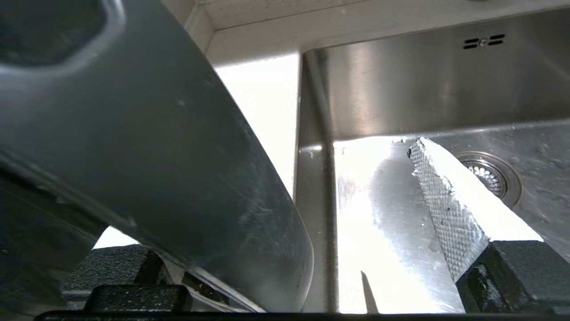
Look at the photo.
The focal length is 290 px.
- depth from camera for the sink near 400,249
Report lengths in centimeters.
- Around 44 centimetres
- What distance separates the point at 520,141 from the camera (centimeters)?
- Around 48 centimetres
- I want to know how far the point at 523,47 is from the camera. Report lengths in centimeters.
- Around 38 centimetres
